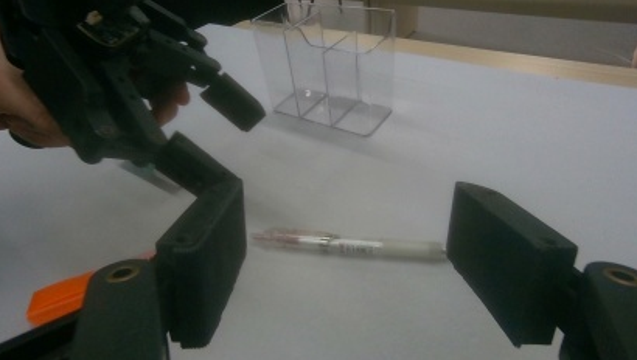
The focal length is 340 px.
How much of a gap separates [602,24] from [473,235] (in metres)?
2.637

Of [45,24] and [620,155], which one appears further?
[620,155]

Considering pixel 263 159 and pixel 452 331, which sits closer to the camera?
pixel 452 331

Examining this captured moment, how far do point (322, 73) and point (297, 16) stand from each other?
8.8cm

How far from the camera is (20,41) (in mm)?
147

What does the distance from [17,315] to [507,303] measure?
302mm

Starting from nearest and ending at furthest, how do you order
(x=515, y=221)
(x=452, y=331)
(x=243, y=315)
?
(x=515, y=221) → (x=452, y=331) → (x=243, y=315)

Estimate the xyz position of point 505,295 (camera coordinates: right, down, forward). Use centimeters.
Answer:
(4.2, 2.6, 7.5)

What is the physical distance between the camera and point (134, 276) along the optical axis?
0.062m

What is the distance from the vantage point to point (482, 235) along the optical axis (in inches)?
3.26

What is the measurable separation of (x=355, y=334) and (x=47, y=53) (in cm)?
20.8

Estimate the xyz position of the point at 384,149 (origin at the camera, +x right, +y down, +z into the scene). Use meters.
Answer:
(0.062, -0.029, 0.318)

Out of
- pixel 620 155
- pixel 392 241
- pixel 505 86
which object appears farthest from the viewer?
pixel 505 86

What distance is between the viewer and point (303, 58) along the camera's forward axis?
31.3cm

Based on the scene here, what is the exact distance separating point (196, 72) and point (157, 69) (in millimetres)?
23

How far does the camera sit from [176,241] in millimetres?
67

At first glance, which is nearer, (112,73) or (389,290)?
(112,73)

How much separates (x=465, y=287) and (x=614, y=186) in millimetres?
152

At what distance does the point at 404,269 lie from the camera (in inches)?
8.83

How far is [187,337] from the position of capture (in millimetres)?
69

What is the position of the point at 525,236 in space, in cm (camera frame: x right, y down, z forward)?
(4.3, 1.2, 6.9)

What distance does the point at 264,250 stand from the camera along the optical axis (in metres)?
0.249

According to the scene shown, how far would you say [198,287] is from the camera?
0.218 ft
